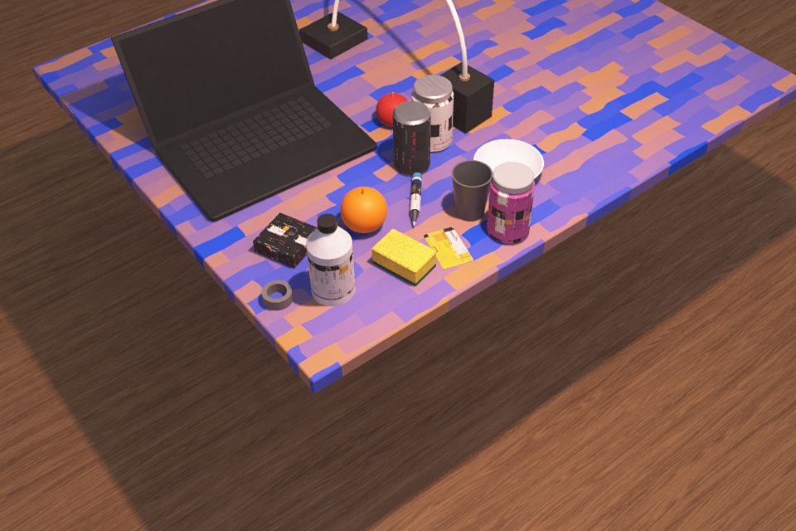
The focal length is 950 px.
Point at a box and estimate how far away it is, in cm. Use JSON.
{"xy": [284, 240], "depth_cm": 156.0}
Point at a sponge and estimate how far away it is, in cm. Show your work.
Position in the image: (404, 257)
Endpoints: (377, 242), (430, 271)
Size in pixels = sqrt((430 - 377)^2 + (271 - 242)^2) = 60 px
True size ≈ 9.7 cm
Distance from the camera = focal length * true size / size in pixels = 950 * 9.7 / 60 = 153.6 cm
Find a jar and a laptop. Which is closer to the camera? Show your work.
Jar: at (511, 202), depth ≈ 151.1 cm
Laptop: at (235, 103), depth ≈ 180.5 cm
Depths: 151.1 < 180.5
Closer: jar
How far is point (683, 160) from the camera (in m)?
1.74
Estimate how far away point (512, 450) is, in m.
2.10
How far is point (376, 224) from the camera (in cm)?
157.3
